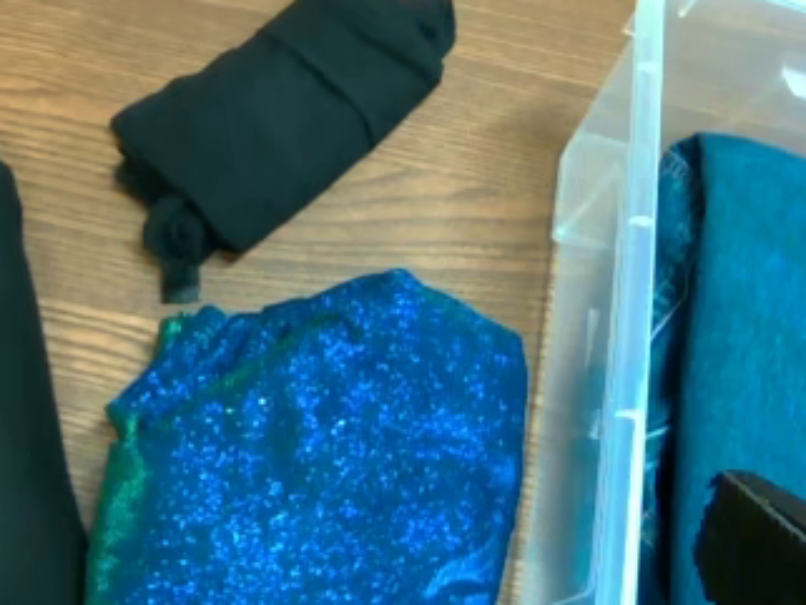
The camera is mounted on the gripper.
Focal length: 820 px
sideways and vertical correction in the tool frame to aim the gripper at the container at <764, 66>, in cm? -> Aligning the claw with the container at <764, 66> in the gripper's frame takes 23.6 cm to the right and 4.6 cm down.
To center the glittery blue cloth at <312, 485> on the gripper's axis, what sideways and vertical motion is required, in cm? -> The gripper should go 0.2 cm to the right and 16.5 cm down.
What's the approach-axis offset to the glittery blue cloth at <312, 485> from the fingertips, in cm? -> 16.8 cm more.
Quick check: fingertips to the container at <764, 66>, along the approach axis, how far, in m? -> Approximately 0.340 m.
